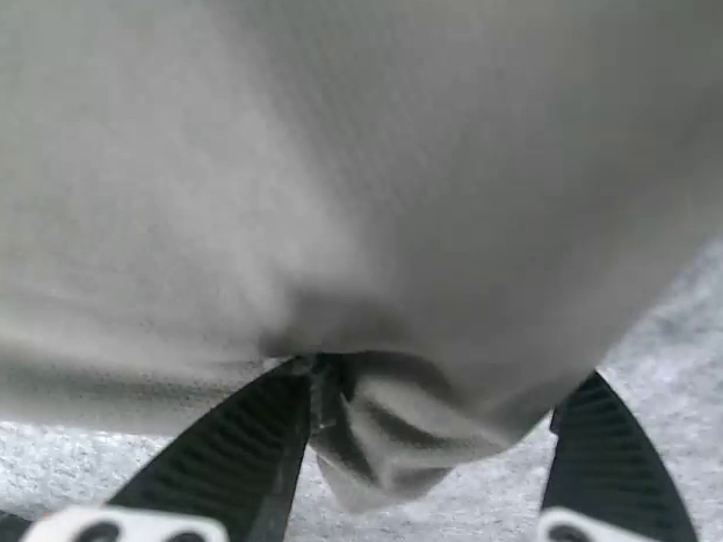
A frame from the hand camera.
Question: Need depth of the point at (326, 367) from the camera. [mm] A rough figure will do.
Answer: approximately 122 mm

Question: I'd like the distance from the camera to the point at (498, 374). [mm] A rough figure will do.
Answer: approximately 120 mm

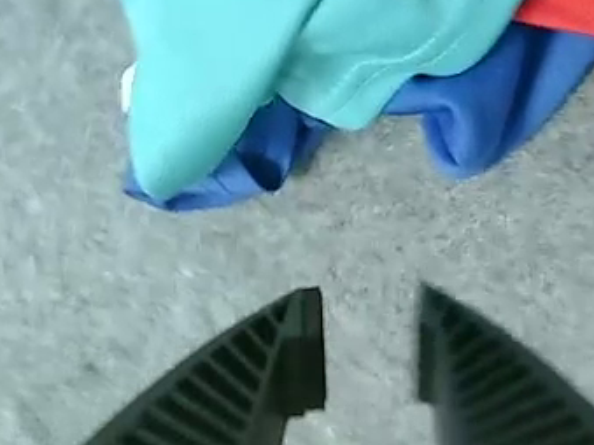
Question: Need depth of the point at (356, 125) from the camera. [mm] A rough figure will do.
Answer: approximately 239 mm

Question: I'd like the distance from the camera to the point at (452, 144). [mm] A rough figure will do.
Answer: approximately 222 mm

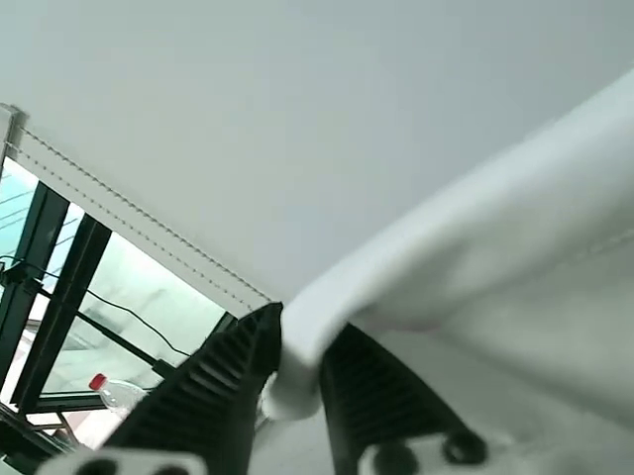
Question: Need depth of the point at (163, 109) from the camera. [mm] A rough figure will do.
Answer: approximately 516 mm

Question: I'd like the distance from the camera to the point at (339, 68). [mm] A rough figure will do.
Answer: approximately 458 mm

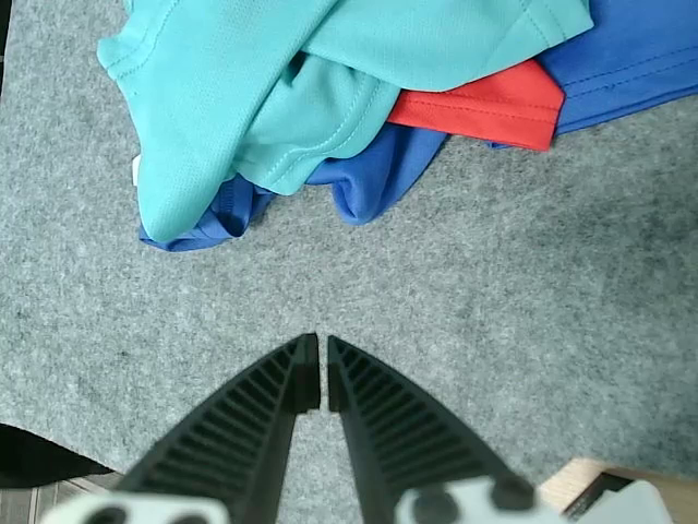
Question: Need depth of the point at (208, 312) from the camera. [mm] A rough figure will do.
Answer: approximately 295 mm

Question: I'd like the distance from the camera to the point at (593, 300). [mm] A rough figure will do.
Answer: approximately 212 mm

